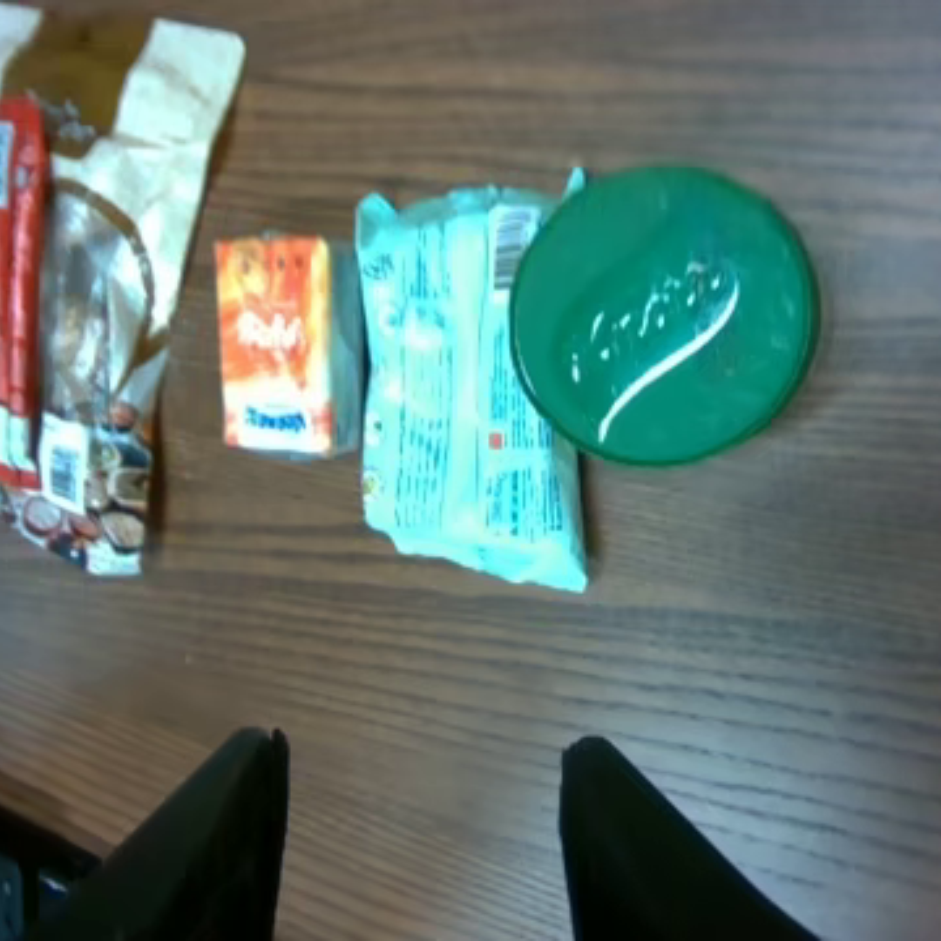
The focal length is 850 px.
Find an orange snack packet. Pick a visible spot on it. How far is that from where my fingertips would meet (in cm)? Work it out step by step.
Where the fingertips would meet: at (426, 778), depth: about 9.5 cm
Orange snack packet: at (288, 299), depth: about 29.5 cm
Forward = object depth - fingertip depth = 29.5 - 9.5 = 20.0 cm
Right of the fingertips: about -4.8 cm
Down from the fingertips: about -9.3 cm
Distance = sqrt(forward^2 + right^2 + down^2) = sqrt(20.0^2 + (-4.8)^2 + (-9.3)^2) = 22.6 cm
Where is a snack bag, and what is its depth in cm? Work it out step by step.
Pixel: (469, 466)
Opposite edges: (449, 196), (477, 569)
Size in the image = sqrt((477 - 449)^2 + (569 - 196)^2) = 374 px
Actual size: about 12.3 cm
Depth = focal length * actual size / size in the image = 850 * 12.3 / 374 = 28.0 cm
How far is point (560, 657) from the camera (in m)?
0.29
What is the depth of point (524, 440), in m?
0.26
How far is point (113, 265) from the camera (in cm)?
34.1
